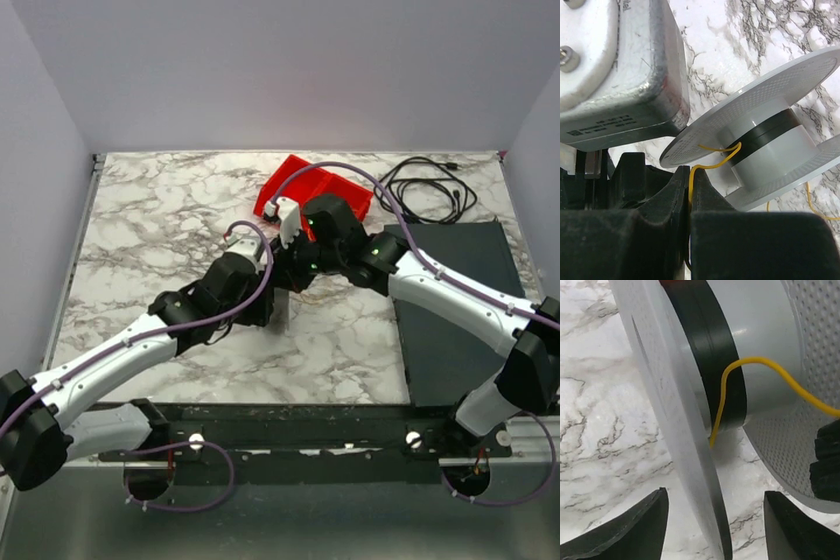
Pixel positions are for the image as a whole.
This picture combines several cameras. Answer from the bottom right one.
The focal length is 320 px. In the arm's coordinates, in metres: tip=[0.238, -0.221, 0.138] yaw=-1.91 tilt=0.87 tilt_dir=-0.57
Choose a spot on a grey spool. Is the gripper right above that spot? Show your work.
Grey spool: at (754, 315)
Going straight down, the gripper lands at: (685, 477)
Offset right in the image ≈ 0.012 m
Offset up in the image ≈ 0.077 m
Image right, in the arm's axes = (cos(yaw), sin(yaw)) = (cos(-1.91), sin(-1.91)) = (-0.333, -0.943)
Image up, in the arm's axes = (-sin(yaw), cos(yaw)) = (0.943, -0.333)
Move = offset right × image right + offset up × image up = 0.012 × (-0.333, -0.943) + 0.077 × (0.943, -0.333) = (0.069, -0.037) m
Goal = tip + move = (0.238, -0.221) + (0.069, -0.037) = (0.307, -0.258) m
Length of the move = √(0.069² + (-0.037)²) = 0.078 m
Lined up (within 0.02 m)? 0.078 ≥ 0.02, so no
